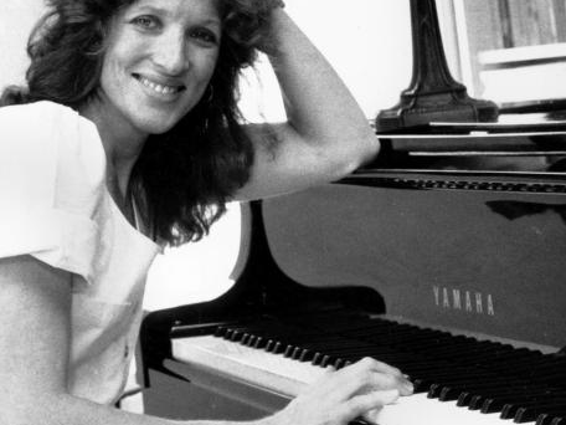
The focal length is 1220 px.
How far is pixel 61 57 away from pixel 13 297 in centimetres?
37

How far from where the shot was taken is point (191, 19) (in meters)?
1.41

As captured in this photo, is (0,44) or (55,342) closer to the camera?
(55,342)

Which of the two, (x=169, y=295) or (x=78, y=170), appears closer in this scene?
(x=78, y=170)

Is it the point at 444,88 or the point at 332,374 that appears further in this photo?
the point at 444,88

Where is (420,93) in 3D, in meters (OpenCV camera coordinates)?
(0.22, -0.19, 1.97)

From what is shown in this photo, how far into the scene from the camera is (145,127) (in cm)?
140

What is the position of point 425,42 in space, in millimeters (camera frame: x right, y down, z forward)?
(232, -276, 1982)

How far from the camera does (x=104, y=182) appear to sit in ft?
4.02

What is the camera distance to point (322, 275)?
1.87 m

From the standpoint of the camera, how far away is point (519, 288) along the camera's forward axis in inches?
58.5

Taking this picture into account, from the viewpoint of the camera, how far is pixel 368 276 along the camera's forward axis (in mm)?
1781

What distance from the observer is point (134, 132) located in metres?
1.46

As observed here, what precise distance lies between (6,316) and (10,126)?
0.64 feet

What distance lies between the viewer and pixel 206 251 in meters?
3.47

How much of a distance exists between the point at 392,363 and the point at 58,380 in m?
0.51

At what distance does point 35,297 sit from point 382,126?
87 cm

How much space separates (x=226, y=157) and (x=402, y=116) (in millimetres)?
440

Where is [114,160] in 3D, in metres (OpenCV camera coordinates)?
(-0.20, -0.06, 1.47)

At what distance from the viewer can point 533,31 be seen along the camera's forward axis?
3.40m

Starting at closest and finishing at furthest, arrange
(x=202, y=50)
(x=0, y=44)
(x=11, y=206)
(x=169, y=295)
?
(x=11, y=206)
(x=202, y=50)
(x=0, y=44)
(x=169, y=295)

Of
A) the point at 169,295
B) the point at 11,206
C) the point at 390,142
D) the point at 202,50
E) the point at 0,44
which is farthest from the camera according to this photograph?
the point at 169,295

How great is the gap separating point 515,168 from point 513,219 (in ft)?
0.20
